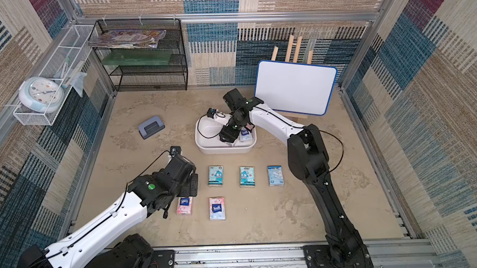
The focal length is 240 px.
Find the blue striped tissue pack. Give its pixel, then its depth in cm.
(275, 176), 90.4 cm
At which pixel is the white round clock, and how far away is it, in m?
(43, 94), 0.684 m
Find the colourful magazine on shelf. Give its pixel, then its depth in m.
(137, 38), 0.872 m
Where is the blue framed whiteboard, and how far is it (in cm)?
(305, 88), 94.9 cm
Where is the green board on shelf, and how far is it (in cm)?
(113, 57), 103.1 cm
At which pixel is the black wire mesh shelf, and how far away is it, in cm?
(144, 54), 108.5 cm
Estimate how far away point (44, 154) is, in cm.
78.3
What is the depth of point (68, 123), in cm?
91.0
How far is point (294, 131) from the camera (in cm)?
64.1
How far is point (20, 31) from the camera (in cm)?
70.2
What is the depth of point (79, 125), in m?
0.989
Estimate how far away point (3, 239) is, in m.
0.637
